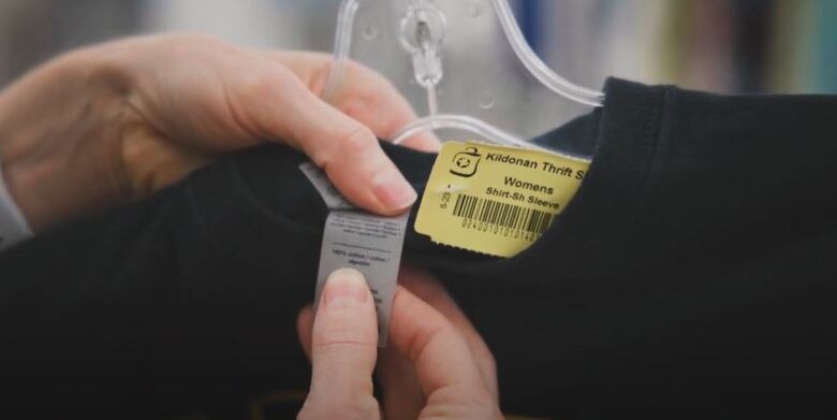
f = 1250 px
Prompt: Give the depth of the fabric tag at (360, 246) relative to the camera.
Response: The depth is 15.5 inches.

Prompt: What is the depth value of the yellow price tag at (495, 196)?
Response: The camera is 15.2 inches from the yellow price tag at (495, 196).

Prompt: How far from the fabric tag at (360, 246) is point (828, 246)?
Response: Close to 5.5 inches.

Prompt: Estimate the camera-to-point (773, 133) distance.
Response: 14.2 inches from the camera.

